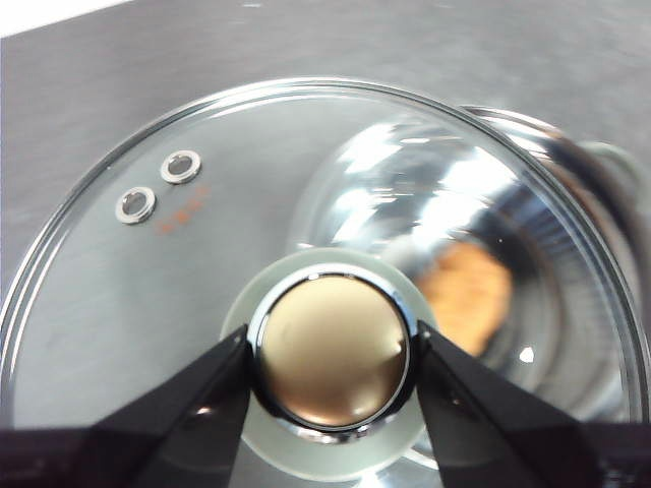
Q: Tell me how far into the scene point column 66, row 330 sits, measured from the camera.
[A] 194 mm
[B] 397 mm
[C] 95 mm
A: B
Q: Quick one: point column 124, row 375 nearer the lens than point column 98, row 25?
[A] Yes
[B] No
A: A
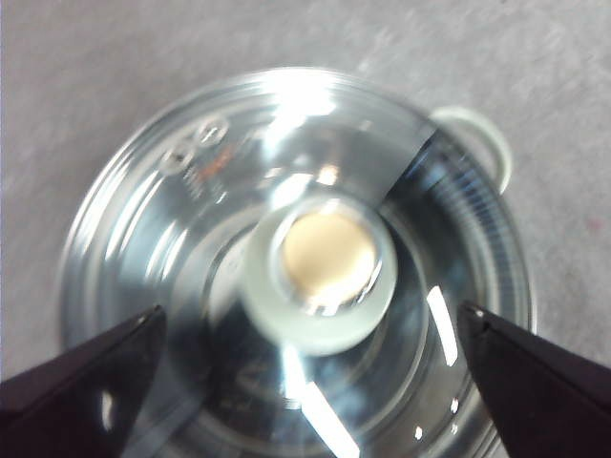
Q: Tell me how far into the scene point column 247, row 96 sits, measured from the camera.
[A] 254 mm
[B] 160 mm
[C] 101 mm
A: A
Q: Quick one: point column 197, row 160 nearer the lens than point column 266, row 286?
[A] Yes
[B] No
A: B
